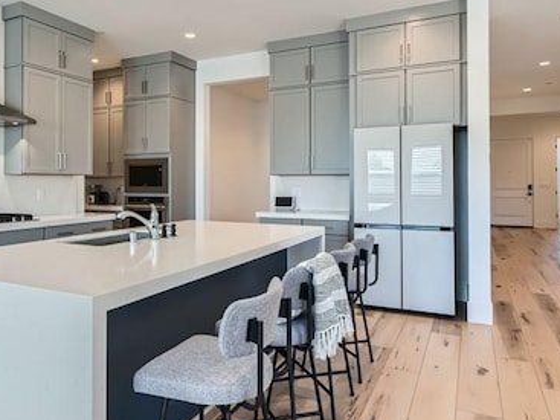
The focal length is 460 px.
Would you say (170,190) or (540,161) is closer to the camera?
(170,190)

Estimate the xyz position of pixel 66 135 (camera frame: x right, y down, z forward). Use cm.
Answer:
(-221, -77, 448)

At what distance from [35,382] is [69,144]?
363 cm

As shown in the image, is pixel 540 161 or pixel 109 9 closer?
pixel 109 9

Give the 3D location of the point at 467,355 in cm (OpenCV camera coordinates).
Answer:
(131, 102, 354)

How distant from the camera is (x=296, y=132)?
5.37 m

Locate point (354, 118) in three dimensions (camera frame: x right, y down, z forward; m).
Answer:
(0.74, -0.94, 4.72)

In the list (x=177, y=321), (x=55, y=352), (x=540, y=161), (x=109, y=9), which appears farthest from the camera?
(x=540, y=161)

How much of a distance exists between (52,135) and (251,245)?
3.00 meters

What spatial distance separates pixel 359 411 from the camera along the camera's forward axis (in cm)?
263

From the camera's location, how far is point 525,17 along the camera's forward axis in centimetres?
487

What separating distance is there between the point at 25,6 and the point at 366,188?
3671 millimetres

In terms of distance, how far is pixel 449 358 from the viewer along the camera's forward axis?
347 cm

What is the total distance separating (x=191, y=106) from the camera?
244 inches

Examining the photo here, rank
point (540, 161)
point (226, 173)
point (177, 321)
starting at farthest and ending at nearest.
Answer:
point (540, 161) → point (226, 173) → point (177, 321)

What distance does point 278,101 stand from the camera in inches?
213

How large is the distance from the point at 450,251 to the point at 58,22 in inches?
171

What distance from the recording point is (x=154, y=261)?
187cm

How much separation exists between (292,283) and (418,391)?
1368 millimetres

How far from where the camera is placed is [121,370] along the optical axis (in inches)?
71.5

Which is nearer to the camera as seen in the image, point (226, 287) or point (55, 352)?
point (55, 352)

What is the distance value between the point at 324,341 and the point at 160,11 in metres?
3.56

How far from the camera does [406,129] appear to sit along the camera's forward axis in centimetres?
443
